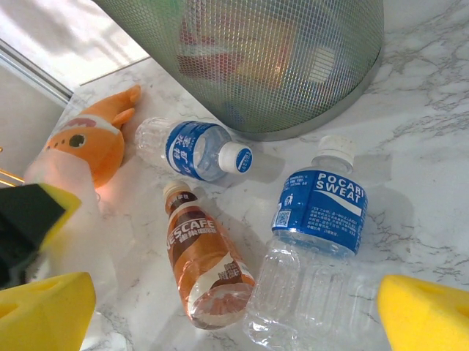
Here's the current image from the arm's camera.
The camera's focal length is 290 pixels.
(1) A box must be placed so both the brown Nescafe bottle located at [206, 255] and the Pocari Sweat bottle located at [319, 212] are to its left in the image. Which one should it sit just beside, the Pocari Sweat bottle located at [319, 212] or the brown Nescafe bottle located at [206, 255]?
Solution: the Pocari Sweat bottle
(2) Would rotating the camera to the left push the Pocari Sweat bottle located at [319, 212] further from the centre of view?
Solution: yes
